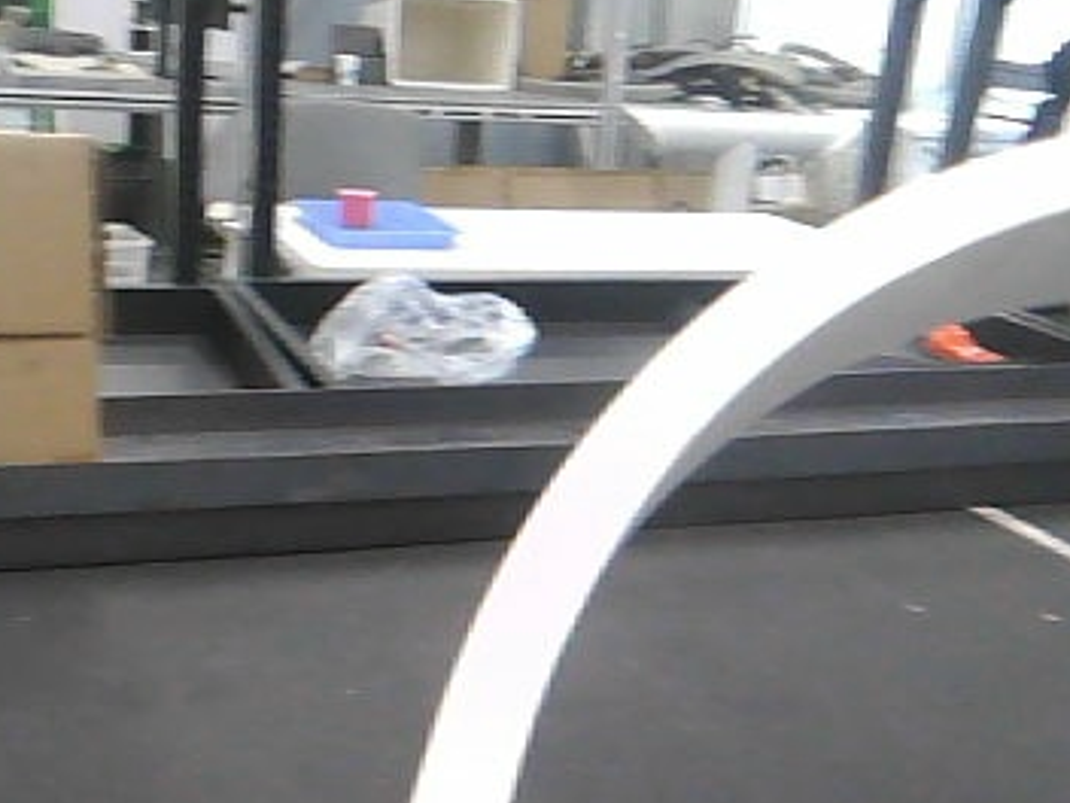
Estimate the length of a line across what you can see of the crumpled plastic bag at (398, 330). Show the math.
Real size ≈ 27.7 cm
Opposite edges: (317, 330), (536, 330)
Apparent size = 536 - 317 = 219 px
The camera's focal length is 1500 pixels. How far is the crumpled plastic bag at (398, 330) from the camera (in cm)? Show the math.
Distance = focal length * real size / apparent size = 1500 * 27.7 / 219 = 189.7 cm
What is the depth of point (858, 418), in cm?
144.7
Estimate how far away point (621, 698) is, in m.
0.911
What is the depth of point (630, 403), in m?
0.130
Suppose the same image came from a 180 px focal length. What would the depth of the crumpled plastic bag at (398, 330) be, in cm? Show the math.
Distance = focal length * real size / apparent size = 180 * 27.7 / 219 = 22.8 cm
